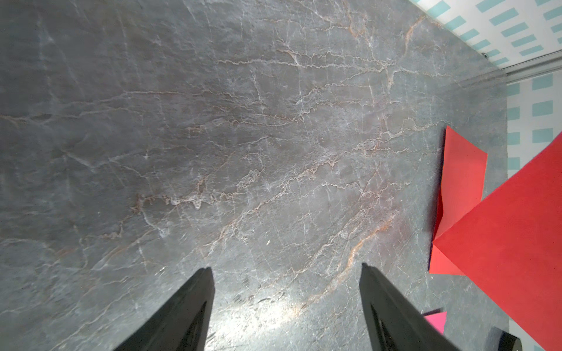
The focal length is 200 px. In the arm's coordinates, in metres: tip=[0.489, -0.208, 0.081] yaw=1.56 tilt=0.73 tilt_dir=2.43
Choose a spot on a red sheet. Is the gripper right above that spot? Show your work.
Red sheet: pixel (502, 244)
Going straight down, the gripper lands at: (242, 245)
Gap right in the picture ≈ 0.279 m
Gap up in the picture ≈ -0.020 m
Picture right, in the arm's axes = (cos(yaw), sin(yaw)) = (cos(1.56), sin(1.56)) = (0.011, 1.000)
Picture up, in the arm's axes = (-sin(yaw), cos(yaw)) = (-1.000, 0.011)
Move = gap right × picture right + gap up × picture up = 0.279 × (0.011, 1.000) + (-0.020) × (-1.000, 0.011) = (0.023, 0.279) m
Target = tip + move = (0.489, -0.208) + (0.023, 0.279) = (0.512, 0.071) m
Length of the move = √(0.023² + 0.279²) = 0.280 m
Lined up (within 0.02 m)? 0.280 ≥ 0.02, so no
